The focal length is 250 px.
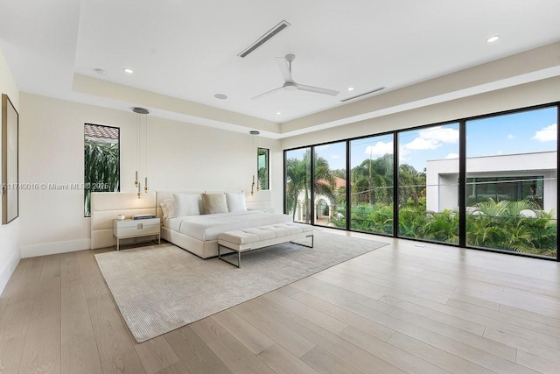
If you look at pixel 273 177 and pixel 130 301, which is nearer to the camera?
pixel 130 301

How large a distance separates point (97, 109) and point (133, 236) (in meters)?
2.55

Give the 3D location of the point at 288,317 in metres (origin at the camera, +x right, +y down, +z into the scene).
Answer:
(0.08, 1.19, 2.30)

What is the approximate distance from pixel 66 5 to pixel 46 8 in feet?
0.64

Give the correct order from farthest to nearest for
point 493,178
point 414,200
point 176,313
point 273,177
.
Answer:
1. point 273,177
2. point 414,200
3. point 493,178
4. point 176,313

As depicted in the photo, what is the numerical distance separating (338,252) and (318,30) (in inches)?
134

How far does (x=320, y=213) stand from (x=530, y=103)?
16.0 ft

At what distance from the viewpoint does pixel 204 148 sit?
641cm

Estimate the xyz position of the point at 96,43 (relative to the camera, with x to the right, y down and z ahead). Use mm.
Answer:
(-2310, -1809, 3162)

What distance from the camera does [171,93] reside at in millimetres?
4926

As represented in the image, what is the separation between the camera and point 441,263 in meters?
3.84

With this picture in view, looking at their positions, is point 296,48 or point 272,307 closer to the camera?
point 272,307

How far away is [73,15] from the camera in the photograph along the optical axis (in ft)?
7.67

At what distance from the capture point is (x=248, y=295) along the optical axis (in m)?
2.74

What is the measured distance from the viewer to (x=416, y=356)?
5.83 feet

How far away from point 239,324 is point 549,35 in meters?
4.77

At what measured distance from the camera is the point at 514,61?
3473 millimetres

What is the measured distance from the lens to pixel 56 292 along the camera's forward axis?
2803 millimetres

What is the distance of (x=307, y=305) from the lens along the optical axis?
2529mm

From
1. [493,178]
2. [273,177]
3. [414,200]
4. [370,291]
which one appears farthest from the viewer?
[273,177]

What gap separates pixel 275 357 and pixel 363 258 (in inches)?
107

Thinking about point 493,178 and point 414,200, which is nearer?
point 493,178

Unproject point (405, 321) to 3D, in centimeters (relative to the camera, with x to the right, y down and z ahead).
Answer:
(111, 119, 221)
